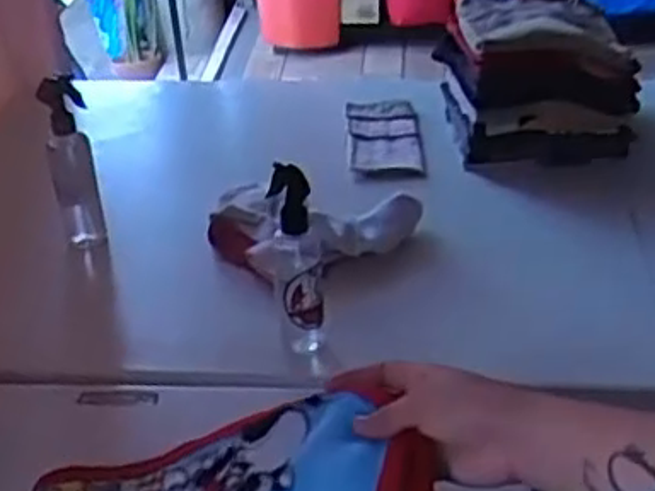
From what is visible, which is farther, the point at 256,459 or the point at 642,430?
the point at 256,459

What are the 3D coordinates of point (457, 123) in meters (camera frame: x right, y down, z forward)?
(0.183, -0.171, 1.330)

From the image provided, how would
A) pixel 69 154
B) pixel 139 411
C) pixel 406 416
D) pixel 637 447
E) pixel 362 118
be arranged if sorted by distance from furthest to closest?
pixel 362 118 → pixel 69 154 → pixel 139 411 → pixel 406 416 → pixel 637 447

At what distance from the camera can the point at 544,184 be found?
1.263 m

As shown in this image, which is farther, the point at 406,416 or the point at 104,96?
the point at 104,96

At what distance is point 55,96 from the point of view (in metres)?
1.051

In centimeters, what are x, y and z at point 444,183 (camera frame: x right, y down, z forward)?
(15.0, -8.0, 121.9)

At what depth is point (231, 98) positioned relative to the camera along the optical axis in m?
1.477

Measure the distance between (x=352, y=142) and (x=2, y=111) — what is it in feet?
1.870

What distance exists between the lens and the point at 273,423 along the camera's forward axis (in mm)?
653

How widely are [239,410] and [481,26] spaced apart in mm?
613

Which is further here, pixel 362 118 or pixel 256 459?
pixel 362 118

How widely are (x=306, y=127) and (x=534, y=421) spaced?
1010 mm

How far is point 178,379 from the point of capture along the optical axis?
91.9 centimetres

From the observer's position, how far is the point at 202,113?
1.484m

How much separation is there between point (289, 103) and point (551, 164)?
1.428 feet

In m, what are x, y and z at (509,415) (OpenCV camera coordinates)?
(0.106, 0.099, 0.549)

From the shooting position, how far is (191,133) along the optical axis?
4.873 ft

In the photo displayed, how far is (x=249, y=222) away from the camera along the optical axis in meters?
1.126

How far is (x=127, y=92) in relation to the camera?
57.95 inches

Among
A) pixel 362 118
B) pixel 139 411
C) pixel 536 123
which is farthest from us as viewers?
pixel 362 118

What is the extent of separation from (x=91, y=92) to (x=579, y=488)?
1.153 metres

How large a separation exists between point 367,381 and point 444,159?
2.193ft
